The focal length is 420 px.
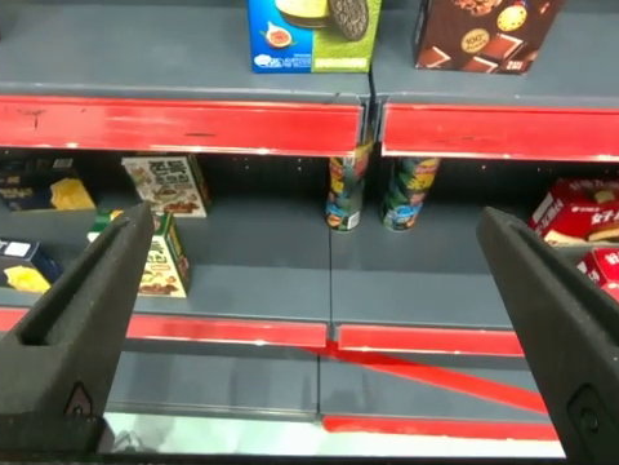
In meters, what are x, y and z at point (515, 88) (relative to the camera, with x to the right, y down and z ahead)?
(0.149, -0.104, 0.313)

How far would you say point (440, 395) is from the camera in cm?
92.1

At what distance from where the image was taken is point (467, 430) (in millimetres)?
920

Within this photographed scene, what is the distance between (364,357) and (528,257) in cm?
89.2

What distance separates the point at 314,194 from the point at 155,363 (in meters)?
0.56

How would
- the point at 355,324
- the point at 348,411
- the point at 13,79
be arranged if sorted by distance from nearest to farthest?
the point at 13,79
the point at 355,324
the point at 348,411

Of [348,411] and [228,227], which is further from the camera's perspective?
[348,411]

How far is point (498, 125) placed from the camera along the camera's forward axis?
12.18 inches

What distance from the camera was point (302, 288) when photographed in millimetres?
661

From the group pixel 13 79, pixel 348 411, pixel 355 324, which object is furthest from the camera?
pixel 348 411

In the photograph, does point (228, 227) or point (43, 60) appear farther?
point (228, 227)

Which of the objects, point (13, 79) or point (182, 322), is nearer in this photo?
point (13, 79)

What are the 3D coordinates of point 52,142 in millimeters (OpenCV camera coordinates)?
(-205, -71, 323)

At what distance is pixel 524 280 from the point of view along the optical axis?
106 mm

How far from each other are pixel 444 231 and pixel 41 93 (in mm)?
614

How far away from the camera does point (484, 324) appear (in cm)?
63.5

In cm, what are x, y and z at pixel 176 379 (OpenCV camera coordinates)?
(-30.6, 33.4, 94.2)

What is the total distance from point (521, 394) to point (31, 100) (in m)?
1.00

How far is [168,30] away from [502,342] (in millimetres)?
605

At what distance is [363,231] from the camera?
72.7cm

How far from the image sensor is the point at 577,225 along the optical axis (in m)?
0.66

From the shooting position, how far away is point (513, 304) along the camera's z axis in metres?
0.11

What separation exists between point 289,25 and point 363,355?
79.5 centimetres
